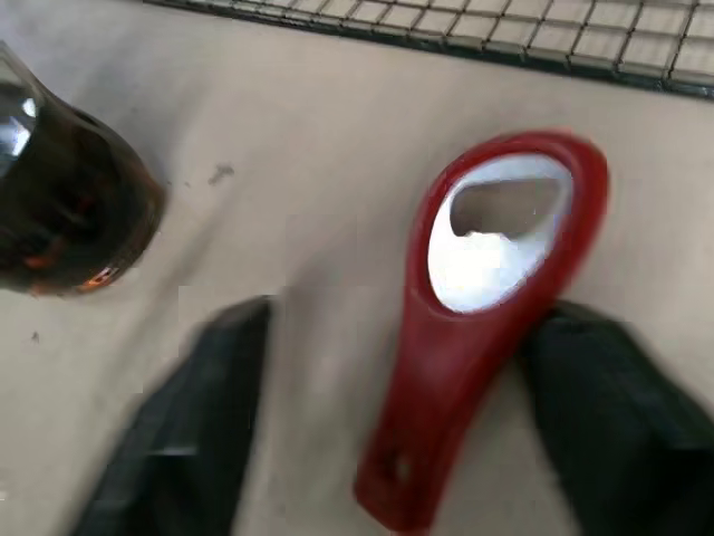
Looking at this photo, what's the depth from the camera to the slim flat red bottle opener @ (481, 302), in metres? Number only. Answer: 0.085
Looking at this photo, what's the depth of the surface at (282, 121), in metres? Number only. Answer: 0.141
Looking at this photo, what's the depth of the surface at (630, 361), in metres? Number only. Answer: 0.067
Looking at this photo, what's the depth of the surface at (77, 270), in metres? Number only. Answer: 0.120
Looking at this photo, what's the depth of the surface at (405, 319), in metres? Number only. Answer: 0.093
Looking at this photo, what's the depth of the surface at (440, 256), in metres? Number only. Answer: 0.095
